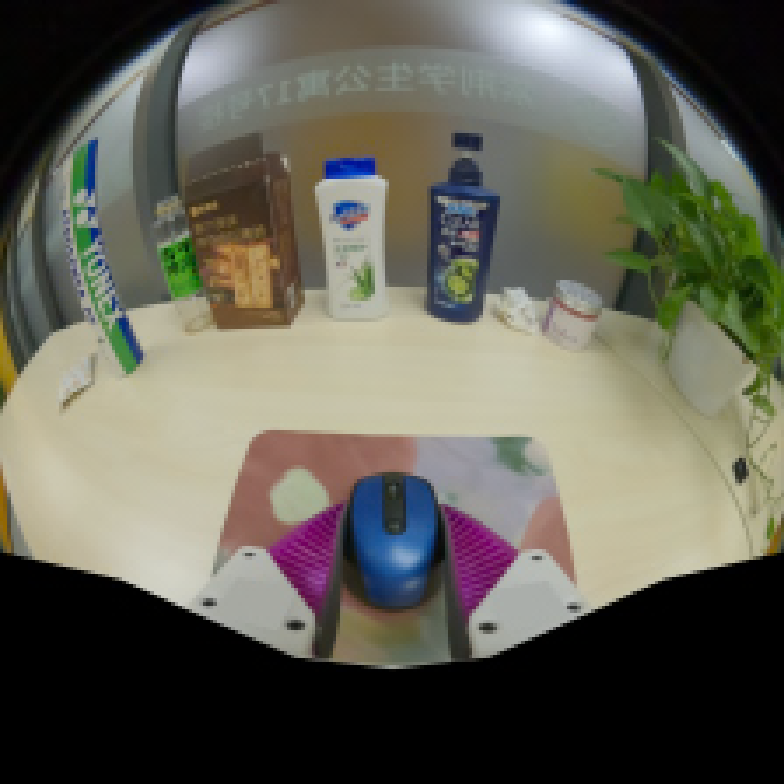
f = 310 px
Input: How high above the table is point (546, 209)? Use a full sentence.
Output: Relative to the table, the height of point (546, 209) is 0.140 m.
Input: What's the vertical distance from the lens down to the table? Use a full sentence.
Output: The lens's height over the table is 0.207 m.
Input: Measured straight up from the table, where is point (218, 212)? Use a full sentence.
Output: Relative to the table, the height of point (218, 212) is 0.167 m.
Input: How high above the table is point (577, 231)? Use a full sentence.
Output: Point (577, 231) is 0.114 m above the table.
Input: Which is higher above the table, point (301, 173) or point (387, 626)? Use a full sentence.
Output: Of point (301, 173) and point (387, 626), point (301, 173) is higher.
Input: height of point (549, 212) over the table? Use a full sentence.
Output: Point (549, 212) is 0.135 m above the table.
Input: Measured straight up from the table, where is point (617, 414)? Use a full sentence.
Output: Measured up from the table, point (617, 414) is at 0.000 m.
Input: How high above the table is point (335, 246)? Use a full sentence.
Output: Measured up from the table, point (335, 246) is at 0.101 m.
